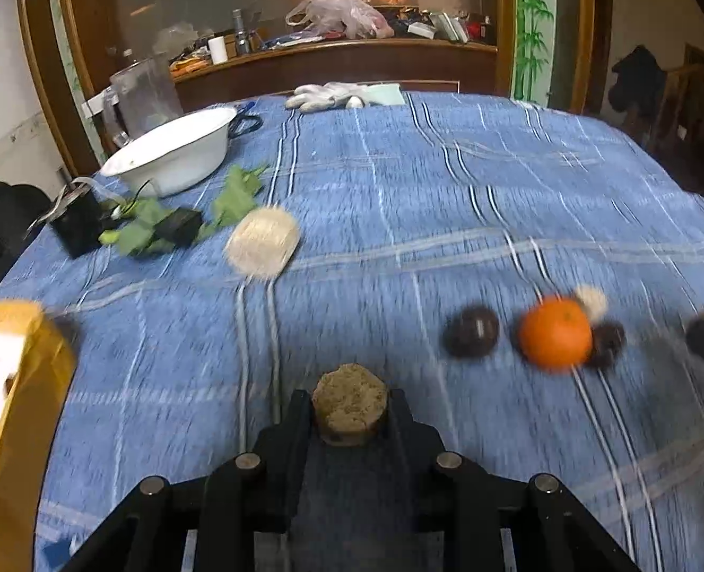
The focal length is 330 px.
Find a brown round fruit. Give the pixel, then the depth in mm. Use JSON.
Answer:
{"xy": [350, 408], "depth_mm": 109}

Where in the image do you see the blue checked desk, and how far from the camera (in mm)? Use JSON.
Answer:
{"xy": [458, 210], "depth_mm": 216}

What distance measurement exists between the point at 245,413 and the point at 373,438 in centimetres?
5.6

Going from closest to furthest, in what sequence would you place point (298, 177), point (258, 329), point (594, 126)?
point (258, 329)
point (298, 177)
point (594, 126)

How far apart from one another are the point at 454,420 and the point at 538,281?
9.9cm

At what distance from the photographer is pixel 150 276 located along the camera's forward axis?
0.19 m

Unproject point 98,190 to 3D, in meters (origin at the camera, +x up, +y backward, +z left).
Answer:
(0.095, -0.227, 0.232)

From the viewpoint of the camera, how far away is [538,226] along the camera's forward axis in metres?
0.20

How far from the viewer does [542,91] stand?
786mm

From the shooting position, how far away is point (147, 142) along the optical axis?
0.990ft

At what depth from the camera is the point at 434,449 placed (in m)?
0.08

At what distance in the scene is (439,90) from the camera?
70.8 cm

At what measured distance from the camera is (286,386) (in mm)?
136

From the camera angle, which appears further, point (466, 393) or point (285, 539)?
point (466, 393)

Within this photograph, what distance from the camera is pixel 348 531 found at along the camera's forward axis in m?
0.09

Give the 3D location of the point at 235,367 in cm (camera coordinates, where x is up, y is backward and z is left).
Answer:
(-3.8, -14.3, 5.4)

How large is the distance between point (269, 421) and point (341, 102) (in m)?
0.41

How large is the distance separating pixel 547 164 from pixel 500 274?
0.20m

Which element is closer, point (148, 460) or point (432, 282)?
point (148, 460)
